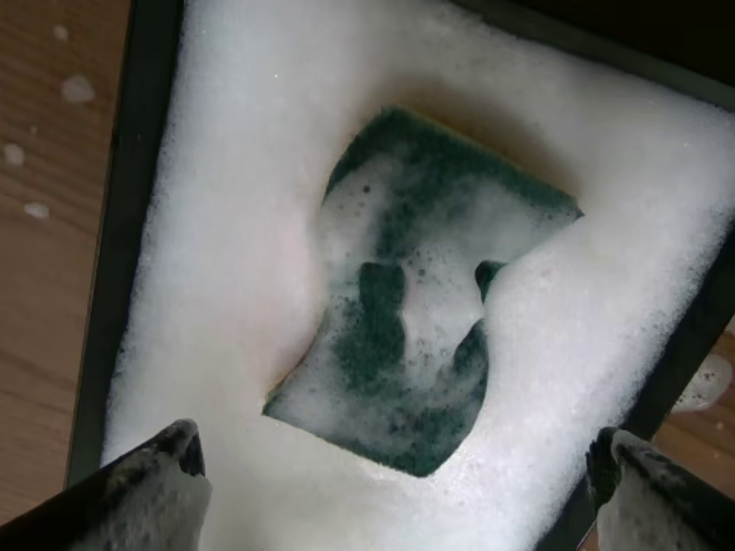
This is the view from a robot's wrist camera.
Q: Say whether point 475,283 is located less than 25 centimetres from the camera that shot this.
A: Yes.
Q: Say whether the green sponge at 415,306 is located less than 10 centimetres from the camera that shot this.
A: No.
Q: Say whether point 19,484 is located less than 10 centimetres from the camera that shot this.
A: No.
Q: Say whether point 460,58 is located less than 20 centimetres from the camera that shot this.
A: Yes.
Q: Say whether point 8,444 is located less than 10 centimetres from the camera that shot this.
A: No.
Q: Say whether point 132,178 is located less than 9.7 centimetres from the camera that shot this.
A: No.
